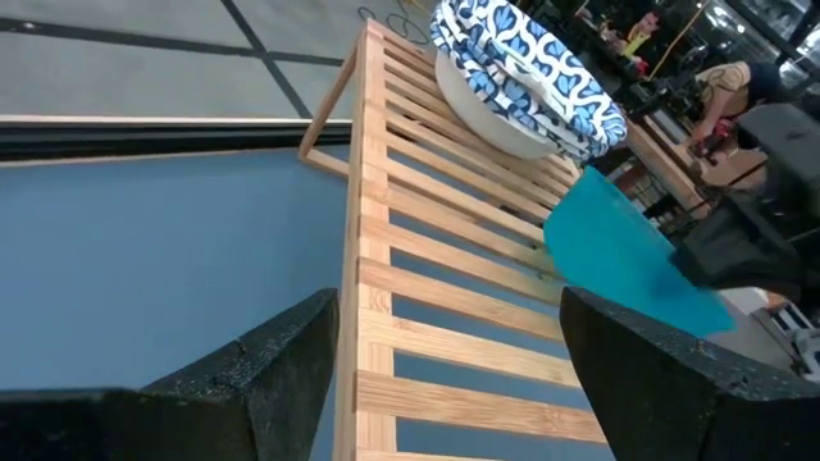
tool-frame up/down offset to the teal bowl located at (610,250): 3.7 cm down
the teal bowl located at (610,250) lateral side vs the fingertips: right
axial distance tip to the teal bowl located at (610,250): 13.1 cm
